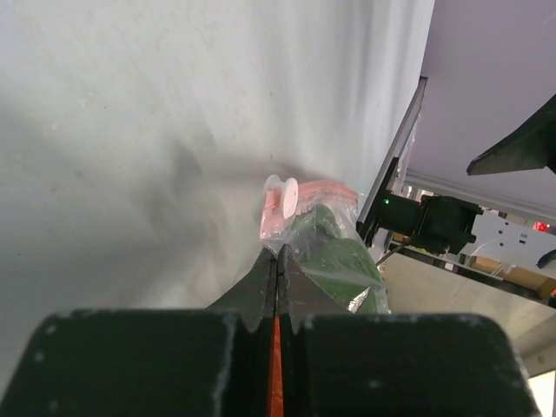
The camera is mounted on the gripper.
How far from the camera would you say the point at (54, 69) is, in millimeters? Its depth is about 76 millimeters.
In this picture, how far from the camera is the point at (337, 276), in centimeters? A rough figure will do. 21 centimeters from the camera.
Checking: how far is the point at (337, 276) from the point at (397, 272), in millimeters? ~4907 millimeters
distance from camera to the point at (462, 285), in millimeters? The point at (462, 285) sits about 4377 millimeters away.
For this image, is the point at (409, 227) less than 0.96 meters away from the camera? Yes.
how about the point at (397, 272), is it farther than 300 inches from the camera No.
